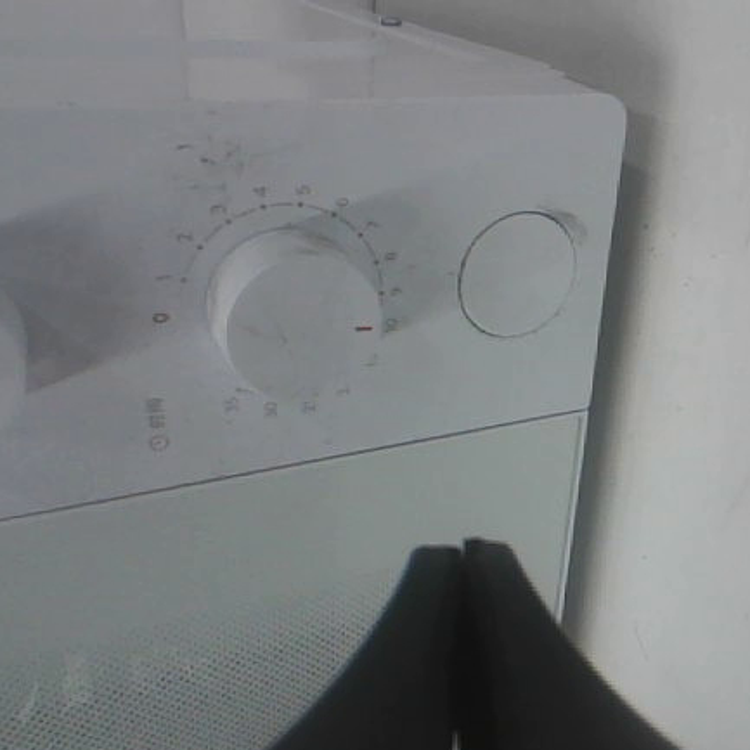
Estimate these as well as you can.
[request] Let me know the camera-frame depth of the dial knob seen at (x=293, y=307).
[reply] 190 mm
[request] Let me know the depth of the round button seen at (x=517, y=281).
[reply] 230 mm
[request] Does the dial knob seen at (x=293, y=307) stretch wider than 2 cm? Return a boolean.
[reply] true
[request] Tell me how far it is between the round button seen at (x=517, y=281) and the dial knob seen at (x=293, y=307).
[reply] 66 mm
